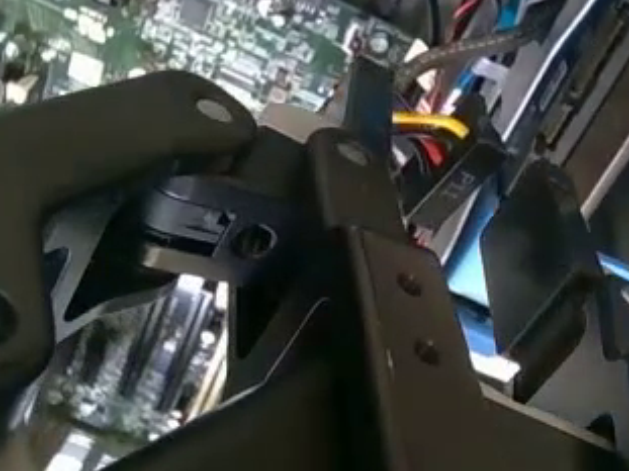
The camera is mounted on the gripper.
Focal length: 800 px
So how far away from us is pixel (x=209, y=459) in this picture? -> 7.3 centimetres
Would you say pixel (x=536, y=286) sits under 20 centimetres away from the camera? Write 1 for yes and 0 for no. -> 1
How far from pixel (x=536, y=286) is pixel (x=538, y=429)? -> 4.5 centimetres
